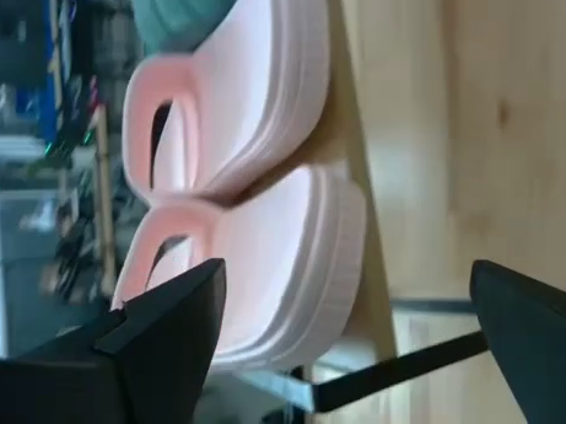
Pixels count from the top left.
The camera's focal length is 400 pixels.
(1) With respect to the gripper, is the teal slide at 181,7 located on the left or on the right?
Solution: left
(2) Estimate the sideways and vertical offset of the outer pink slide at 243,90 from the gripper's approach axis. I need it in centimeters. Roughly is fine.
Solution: 4 centimeters left and 4 centimeters up
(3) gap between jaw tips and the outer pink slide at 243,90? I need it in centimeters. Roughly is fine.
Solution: 12 centimeters
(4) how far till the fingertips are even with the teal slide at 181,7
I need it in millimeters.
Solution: 138 millimeters
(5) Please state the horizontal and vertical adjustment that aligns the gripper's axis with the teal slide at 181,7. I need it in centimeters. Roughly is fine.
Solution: 8 centimeters left and 8 centimeters up
